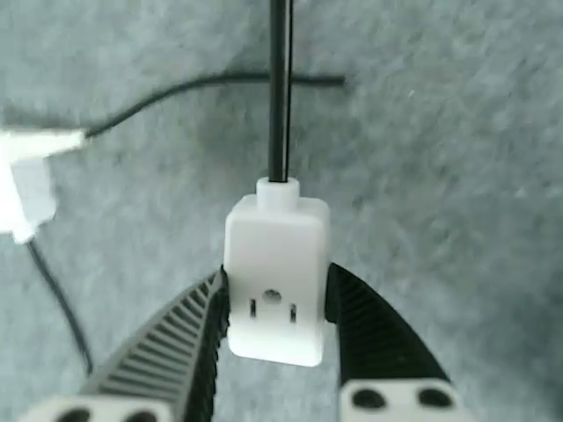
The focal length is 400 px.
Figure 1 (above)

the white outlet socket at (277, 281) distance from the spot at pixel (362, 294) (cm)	2.6
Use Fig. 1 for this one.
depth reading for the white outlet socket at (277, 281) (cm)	12.0
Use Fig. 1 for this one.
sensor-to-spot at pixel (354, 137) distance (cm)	17.4
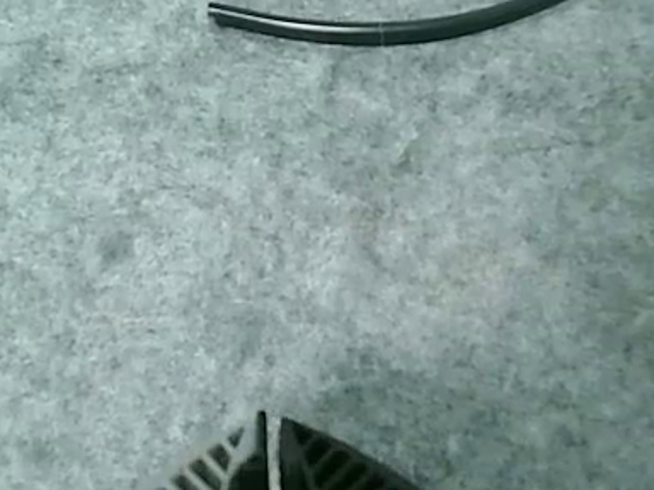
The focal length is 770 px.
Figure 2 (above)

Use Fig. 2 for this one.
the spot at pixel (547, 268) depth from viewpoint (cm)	15.3
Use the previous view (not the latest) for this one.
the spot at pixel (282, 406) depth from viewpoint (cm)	21.1
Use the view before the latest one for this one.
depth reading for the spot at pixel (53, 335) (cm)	25.1
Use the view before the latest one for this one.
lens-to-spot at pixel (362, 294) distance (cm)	11.2
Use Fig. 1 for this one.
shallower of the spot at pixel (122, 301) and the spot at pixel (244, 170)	spot at pixel (244, 170)
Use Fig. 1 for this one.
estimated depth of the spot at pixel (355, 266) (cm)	18.5
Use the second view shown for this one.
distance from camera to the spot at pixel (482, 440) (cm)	14.6
